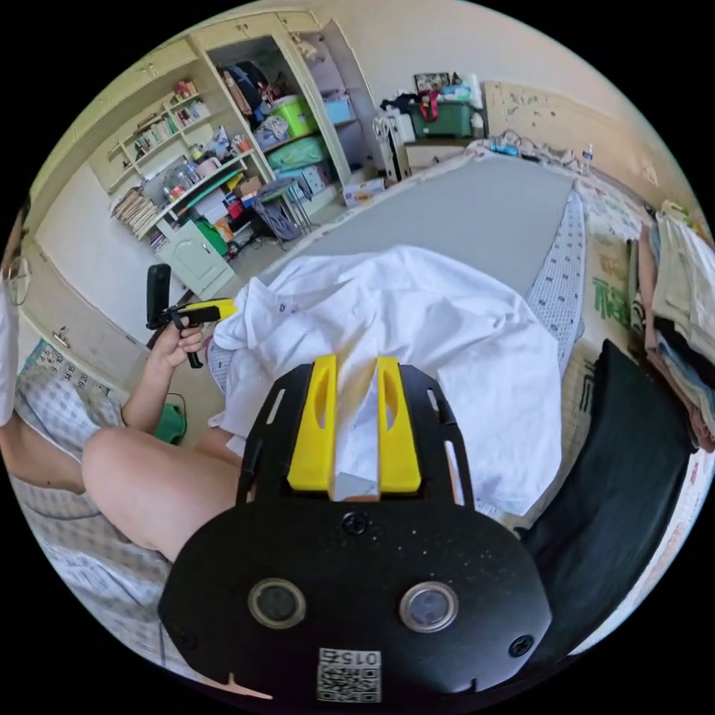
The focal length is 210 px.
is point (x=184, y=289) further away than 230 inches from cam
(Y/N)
N
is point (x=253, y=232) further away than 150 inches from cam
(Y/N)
N
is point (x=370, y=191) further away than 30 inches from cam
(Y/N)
Y
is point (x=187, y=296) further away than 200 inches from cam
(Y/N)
N
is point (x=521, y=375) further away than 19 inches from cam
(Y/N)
N
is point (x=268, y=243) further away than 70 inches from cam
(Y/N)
Y
